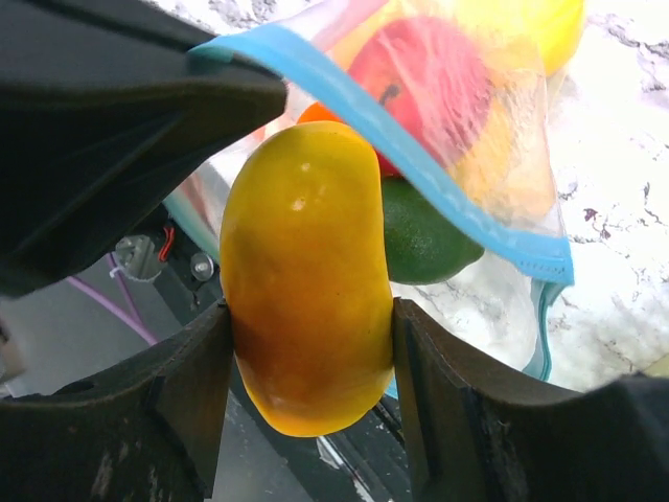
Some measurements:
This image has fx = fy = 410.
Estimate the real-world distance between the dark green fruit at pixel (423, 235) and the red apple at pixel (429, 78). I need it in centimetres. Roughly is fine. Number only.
8
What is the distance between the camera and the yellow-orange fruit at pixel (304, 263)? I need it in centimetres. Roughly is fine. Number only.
11
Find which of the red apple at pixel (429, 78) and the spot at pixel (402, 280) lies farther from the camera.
spot at pixel (402, 280)
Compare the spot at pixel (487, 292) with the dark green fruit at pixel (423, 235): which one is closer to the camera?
dark green fruit at pixel (423, 235)
